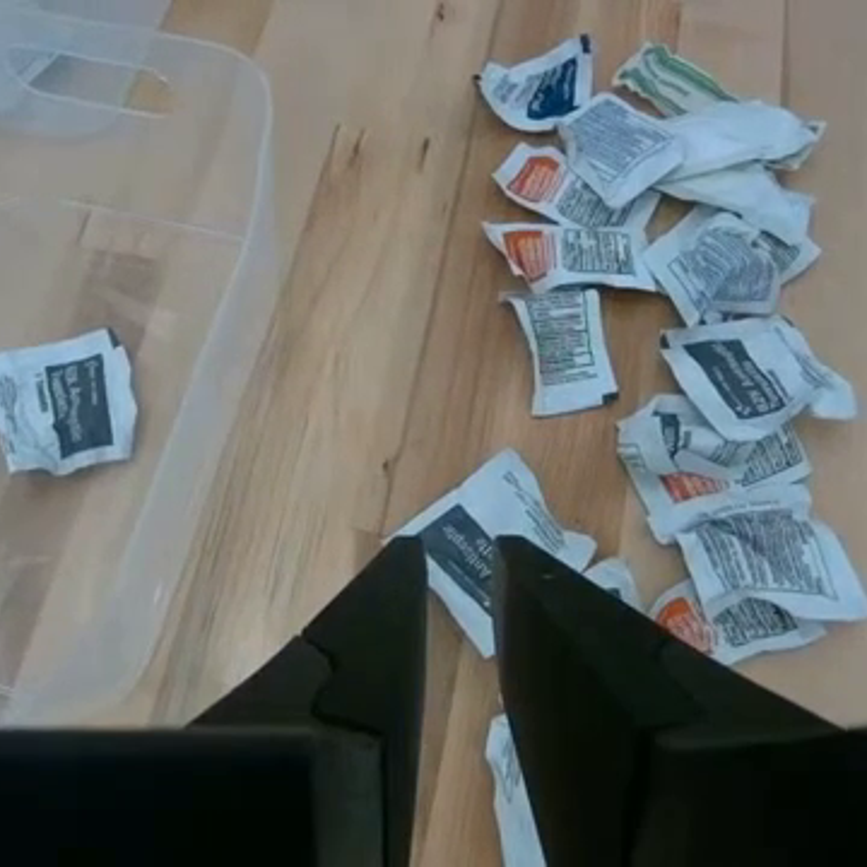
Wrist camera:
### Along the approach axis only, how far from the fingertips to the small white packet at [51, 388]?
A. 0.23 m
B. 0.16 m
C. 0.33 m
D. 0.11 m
B

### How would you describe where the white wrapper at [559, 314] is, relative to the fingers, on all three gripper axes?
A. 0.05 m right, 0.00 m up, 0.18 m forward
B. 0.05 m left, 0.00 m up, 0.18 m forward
A

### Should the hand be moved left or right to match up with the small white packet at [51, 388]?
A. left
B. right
A

